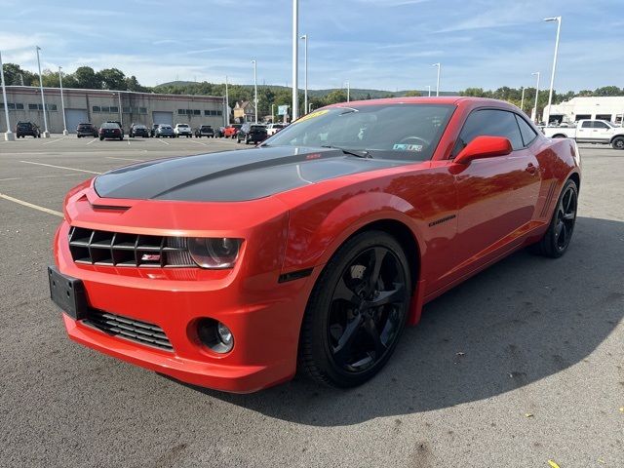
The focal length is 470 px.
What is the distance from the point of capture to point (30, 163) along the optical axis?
585 inches

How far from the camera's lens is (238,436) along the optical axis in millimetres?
2078

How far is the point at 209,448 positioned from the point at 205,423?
179mm

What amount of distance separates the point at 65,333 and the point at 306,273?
190cm

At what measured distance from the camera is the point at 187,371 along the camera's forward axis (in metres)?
1.98

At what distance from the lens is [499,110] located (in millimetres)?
3900

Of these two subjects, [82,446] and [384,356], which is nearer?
[82,446]

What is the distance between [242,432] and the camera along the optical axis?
211cm

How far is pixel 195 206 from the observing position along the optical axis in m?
2.04

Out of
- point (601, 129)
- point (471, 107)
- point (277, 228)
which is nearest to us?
point (277, 228)

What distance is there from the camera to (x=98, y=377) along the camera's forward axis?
252cm

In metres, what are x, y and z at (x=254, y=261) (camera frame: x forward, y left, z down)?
(1.85, 0.22, 0.11)

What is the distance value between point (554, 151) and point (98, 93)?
81940 mm

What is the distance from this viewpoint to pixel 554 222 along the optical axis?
4.51 m

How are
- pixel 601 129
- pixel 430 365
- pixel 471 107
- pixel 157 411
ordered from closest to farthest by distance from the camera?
1. pixel 157 411
2. pixel 430 365
3. pixel 471 107
4. pixel 601 129

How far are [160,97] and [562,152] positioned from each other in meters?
82.8

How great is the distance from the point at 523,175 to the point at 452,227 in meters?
1.23

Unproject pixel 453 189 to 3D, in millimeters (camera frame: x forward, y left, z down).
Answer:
(2850, -855, -267)

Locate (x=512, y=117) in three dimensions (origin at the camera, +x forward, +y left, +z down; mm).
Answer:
(4109, -1741, -1013)

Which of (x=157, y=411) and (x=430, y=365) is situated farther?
(x=430, y=365)

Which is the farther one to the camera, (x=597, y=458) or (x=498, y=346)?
(x=498, y=346)

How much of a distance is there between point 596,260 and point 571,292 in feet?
3.69

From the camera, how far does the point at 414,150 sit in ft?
9.70
